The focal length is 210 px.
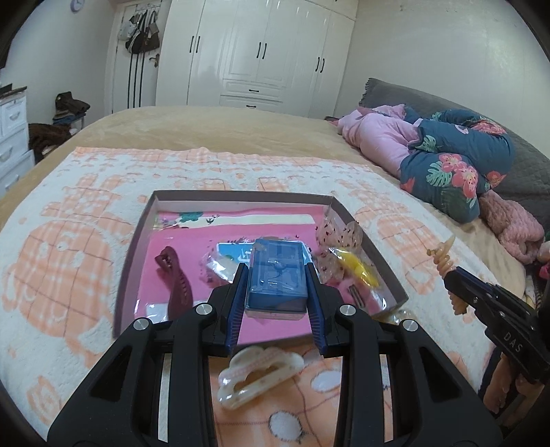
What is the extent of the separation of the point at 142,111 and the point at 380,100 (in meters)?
1.997

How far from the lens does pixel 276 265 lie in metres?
0.111

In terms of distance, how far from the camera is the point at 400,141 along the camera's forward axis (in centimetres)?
74.5

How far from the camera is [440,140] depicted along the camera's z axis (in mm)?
571

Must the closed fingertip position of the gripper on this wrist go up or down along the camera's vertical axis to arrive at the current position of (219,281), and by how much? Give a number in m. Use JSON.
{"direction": "down", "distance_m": 0.031}

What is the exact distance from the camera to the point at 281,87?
2.311m

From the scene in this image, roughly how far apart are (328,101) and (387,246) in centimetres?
285.2

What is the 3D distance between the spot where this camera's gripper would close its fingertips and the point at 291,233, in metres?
0.191

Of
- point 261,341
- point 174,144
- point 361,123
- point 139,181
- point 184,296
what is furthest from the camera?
point 361,123

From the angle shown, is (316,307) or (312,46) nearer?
(316,307)

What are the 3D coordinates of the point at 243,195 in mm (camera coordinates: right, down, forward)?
(-49, -36, 327)

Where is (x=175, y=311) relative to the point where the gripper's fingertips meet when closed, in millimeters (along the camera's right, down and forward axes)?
(-80, 40, 15)

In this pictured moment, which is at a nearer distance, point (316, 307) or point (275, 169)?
point (316, 307)

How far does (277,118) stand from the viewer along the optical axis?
1323 mm

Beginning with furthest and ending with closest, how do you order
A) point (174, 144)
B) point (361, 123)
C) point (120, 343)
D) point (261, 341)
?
point (361, 123), point (174, 144), point (261, 341), point (120, 343)

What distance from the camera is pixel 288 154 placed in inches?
25.51

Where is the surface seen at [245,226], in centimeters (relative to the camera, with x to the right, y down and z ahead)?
(-4.4, 1.0, 31.4)

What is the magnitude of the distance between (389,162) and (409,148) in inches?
4.65

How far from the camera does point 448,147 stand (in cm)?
55.2

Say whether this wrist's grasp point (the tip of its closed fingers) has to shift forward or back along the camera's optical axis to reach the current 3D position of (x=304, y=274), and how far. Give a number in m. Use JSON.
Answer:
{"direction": "back", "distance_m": 0.023}

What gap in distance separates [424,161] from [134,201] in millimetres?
845

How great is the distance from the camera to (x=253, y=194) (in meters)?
0.331

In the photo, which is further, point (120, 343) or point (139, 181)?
point (139, 181)

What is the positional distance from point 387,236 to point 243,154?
414 mm

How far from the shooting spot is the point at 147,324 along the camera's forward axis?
0.063 m

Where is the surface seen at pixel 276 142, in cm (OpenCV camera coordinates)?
(0.8, -28.9, 76.2)

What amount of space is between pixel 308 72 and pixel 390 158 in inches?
88.49
